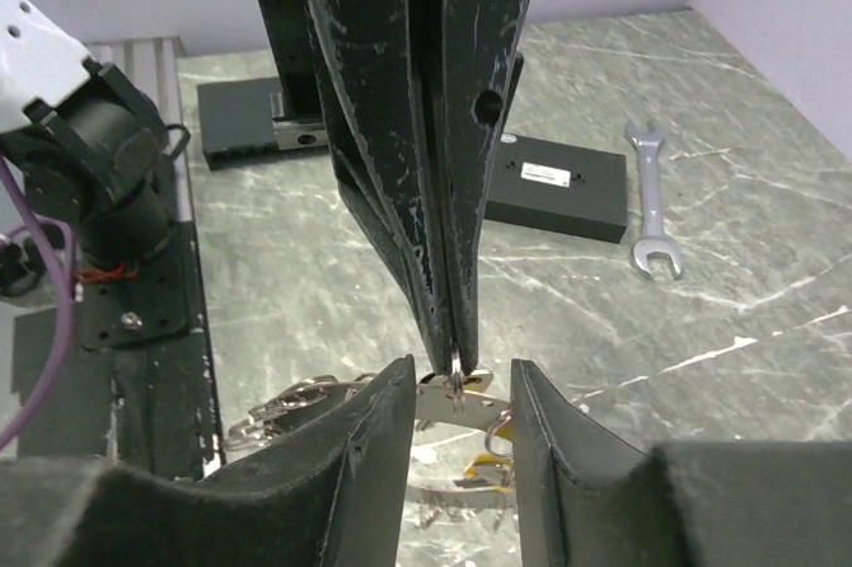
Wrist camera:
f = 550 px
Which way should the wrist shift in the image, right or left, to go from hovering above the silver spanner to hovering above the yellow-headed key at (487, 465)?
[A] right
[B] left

B

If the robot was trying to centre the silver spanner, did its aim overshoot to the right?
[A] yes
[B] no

B

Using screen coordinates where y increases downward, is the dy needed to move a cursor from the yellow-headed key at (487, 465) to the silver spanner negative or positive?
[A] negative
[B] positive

A

